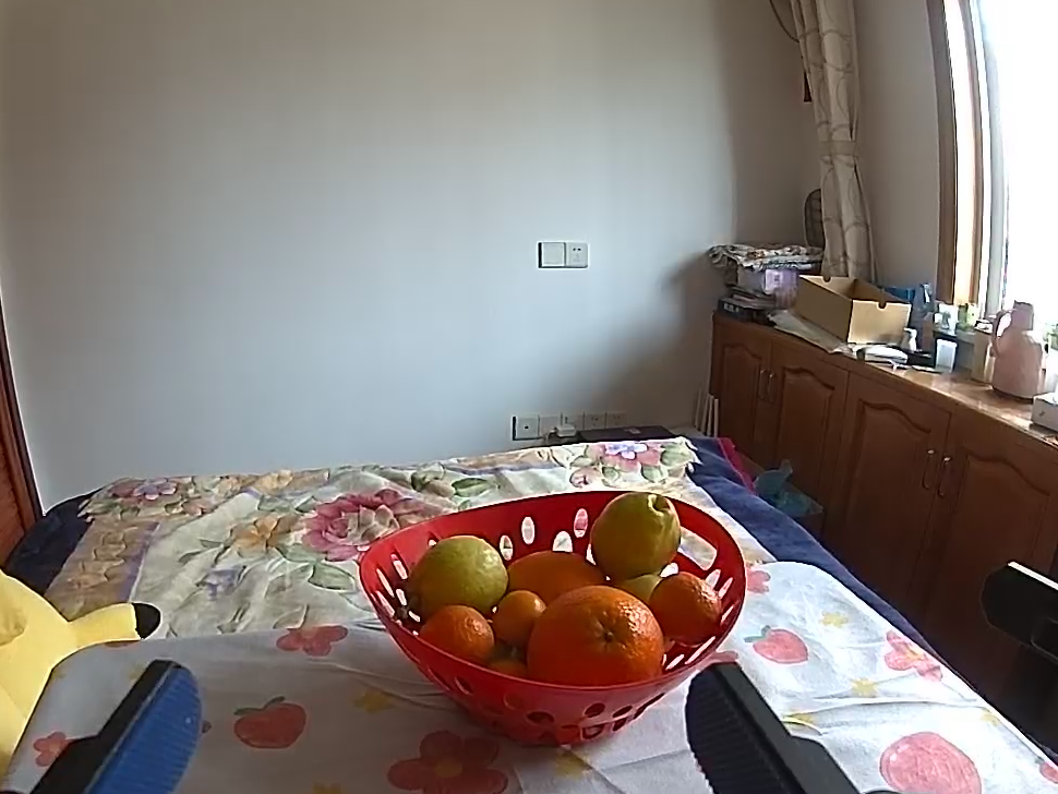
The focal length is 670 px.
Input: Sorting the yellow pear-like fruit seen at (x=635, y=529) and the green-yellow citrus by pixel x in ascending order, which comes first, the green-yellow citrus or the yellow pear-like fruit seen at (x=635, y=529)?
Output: the green-yellow citrus
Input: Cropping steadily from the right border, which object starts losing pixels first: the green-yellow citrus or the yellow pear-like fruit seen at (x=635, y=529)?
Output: the yellow pear-like fruit
